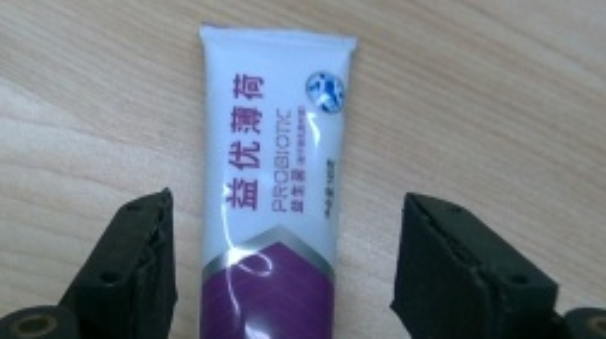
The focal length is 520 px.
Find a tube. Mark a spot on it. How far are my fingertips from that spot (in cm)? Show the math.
Where the fingertips would meet: at (283, 229), depth ≈ 11.2 cm
Tube: at (275, 70), depth ≈ 14.6 cm
Forward = object depth - fingertip depth = 14.6 - 11.2 = 3.4 cm
Right of the fingertips ≈ 0.0 cm
Down from the fingertips ≈ -4.2 cm
Distance = sqrt(forward^2 + right^2 + down^2) = sqrt(3.4^2 + 0.0^2 + (-4.2)^2) = 5.4 cm
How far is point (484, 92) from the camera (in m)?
0.160
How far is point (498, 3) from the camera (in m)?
0.166
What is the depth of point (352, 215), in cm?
15.2
